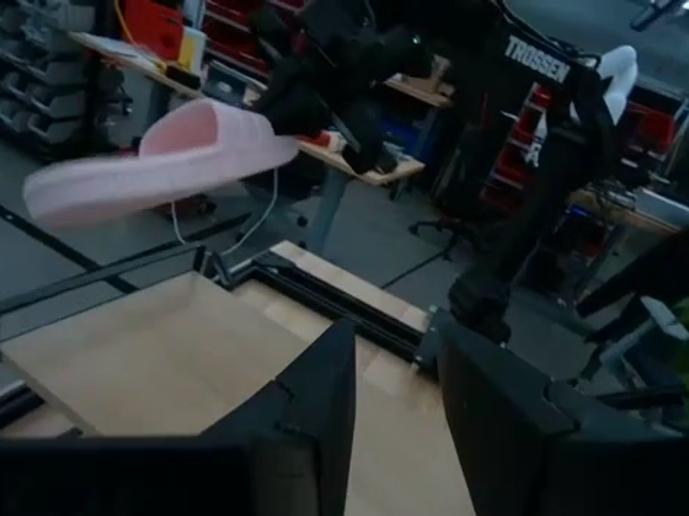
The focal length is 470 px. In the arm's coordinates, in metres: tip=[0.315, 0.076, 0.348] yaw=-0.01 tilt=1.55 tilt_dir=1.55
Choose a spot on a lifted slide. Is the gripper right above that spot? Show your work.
Lifted slide: pixel (163, 157)
Going straight down, the gripper lands: below the image
Error right in the image: about -0.138 m
Error up in the image: about 0.244 m
Image right, in the arm's axes = (cos(yaw), sin(yaw)) = (cos(-0.01), sin(-0.01)) = (1.000, -0.010)
Image up, in the arm's axes = (-sin(yaw), cos(yaw)) = (0.010, 1.000)
Move = error right * image right + error up * image up = -0.138 * (1.000, -0.010) + 0.244 * (0.010, 1.000) = (-0.136, 0.245) m
Goal = tip + move = (0.315, 0.076) + (-0.136, 0.245) = (0.179, 0.321) m
Length of the move = sqrt((-0.136)^2 + 0.245^2) = 0.280 m
Lined up (within 0.02 m)? 0.280 >= 0.02, so no
